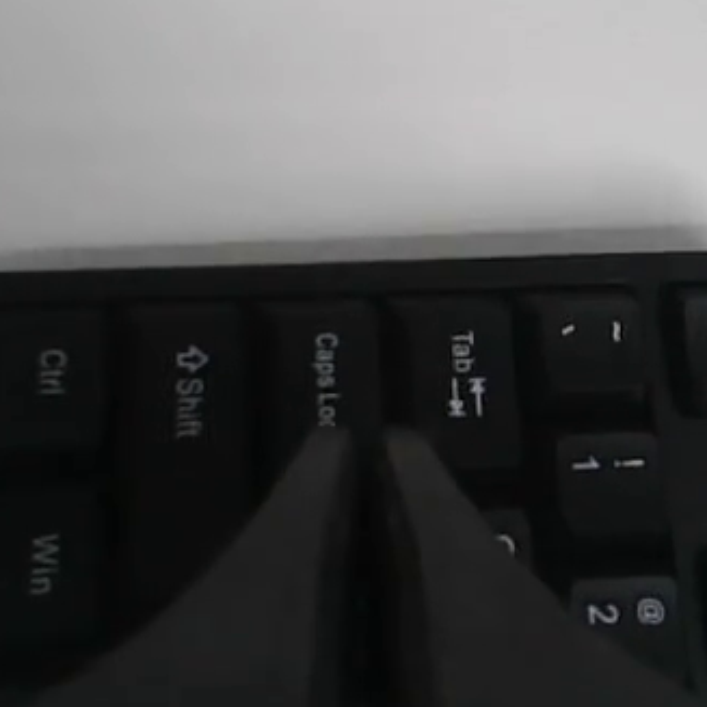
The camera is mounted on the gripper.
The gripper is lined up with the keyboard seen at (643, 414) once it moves 40 millimetres to the right and 1 millimetre up.
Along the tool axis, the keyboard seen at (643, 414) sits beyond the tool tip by 31 millimetres.
